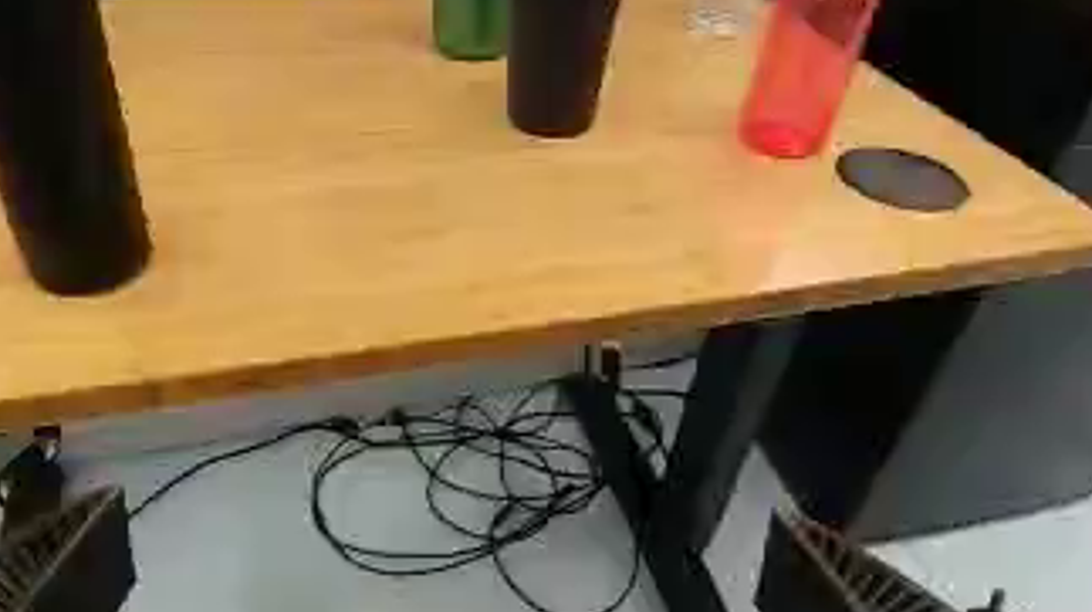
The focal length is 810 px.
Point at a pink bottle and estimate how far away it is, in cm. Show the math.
Position in the image: (823, 15)
Edges: (773, 10), (862, 43)
Apparent span = sqrt((862 - 773)**2 + (43 - 10)**2) = 95 px
Actual span ~ 6.5 cm
Distance from the camera = focal length * actual span / apparent span = 810 * 6.5 / 95 = 55.4 cm
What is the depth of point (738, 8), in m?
0.791
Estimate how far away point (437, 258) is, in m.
0.515
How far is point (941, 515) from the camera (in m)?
1.171
